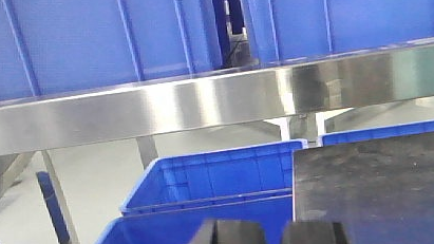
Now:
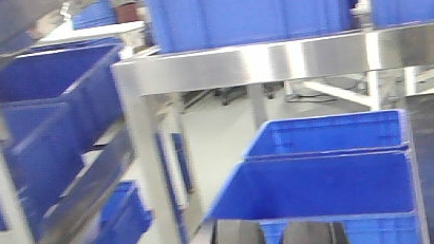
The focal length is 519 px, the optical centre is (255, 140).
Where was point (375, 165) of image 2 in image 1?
[276, 210]
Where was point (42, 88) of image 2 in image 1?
out of view
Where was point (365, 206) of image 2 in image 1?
out of view
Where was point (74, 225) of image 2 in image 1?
out of view
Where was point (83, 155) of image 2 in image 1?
out of view
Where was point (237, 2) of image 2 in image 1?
[72, 34]
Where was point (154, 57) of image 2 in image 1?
out of view
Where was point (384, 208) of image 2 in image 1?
out of view
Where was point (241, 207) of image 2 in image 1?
out of view
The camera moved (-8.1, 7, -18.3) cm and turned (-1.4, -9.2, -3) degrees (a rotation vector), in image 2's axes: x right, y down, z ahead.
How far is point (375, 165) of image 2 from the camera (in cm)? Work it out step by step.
Match in image 1: (276, 210)
Lens distortion: small
Without the rotation = (276, 210) rotated by (1.4, 9.2, 3) degrees = (357, 202)
Shift in y = 202 - 165 = 37 px
Pixels from centre = 202 - 140 = 62 px
Depth = (focal length × move down - pixels from centre × move ahead) / shift = (519 × 7 - 62 × (-18.3)) / 37 = (3633 - (-1134.6)) / 37 = 4767.6 / 37 = 128.9 cm
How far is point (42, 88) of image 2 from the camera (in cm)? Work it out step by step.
Match in image 1: out of view, so can't triangulate
Depth ≈ 168.8 cm
